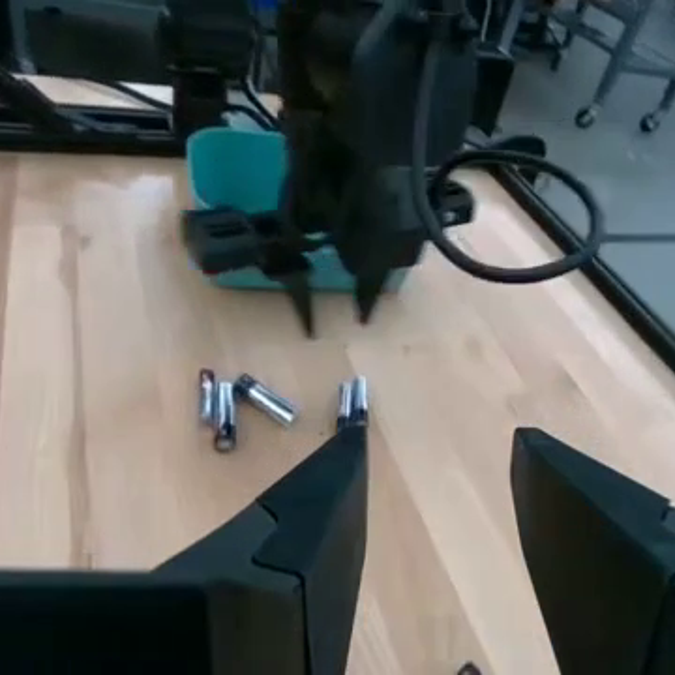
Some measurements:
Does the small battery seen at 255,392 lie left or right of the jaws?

left

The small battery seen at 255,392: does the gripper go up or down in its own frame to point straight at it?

down

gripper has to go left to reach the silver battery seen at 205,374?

Yes

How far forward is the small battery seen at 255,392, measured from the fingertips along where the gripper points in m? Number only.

0.278

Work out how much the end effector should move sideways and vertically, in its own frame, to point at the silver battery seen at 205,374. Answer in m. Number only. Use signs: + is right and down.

(-0.136, 0.111)

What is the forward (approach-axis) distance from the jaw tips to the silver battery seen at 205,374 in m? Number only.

0.285

